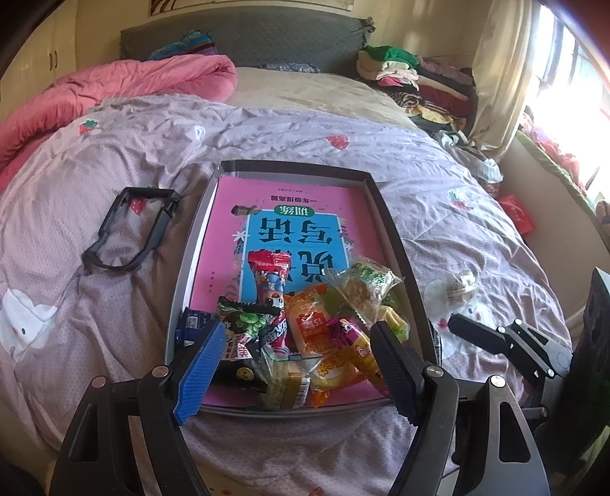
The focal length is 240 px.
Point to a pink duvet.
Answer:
(114,88)

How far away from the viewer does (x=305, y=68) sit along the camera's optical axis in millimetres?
1313

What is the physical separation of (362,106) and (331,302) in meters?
0.92

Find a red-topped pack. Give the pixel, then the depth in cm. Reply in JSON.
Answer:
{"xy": [269, 275], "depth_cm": 18.8}

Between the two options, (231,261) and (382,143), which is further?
(382,143)

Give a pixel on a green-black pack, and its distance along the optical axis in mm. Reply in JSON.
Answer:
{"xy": [244, 324], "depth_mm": 152}

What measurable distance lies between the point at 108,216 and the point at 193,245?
0.559ft

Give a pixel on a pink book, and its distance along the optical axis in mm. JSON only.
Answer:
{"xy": [229, 214], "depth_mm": 277}

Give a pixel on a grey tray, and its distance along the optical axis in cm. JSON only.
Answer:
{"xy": [381, 207], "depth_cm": 29.2}

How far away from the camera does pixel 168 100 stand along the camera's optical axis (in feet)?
1.33

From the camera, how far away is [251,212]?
0.930 feet

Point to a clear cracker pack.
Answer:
(362,286)

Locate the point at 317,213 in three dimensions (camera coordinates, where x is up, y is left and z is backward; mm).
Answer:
(61, -22, -298)

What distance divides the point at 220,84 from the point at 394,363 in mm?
908

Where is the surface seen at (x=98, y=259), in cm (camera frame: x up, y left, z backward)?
(0.2, 25.2, -21.5)

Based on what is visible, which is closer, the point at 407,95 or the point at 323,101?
the point at 323,101

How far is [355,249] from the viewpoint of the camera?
0.27 metres

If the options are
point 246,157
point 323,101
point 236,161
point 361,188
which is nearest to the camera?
point 236,161

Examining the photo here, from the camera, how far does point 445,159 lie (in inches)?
21.15

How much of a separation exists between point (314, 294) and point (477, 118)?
76.27 inches

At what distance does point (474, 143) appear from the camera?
118.0cm

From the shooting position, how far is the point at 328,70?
1.44 metres

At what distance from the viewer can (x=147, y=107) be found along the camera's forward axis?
363 mm
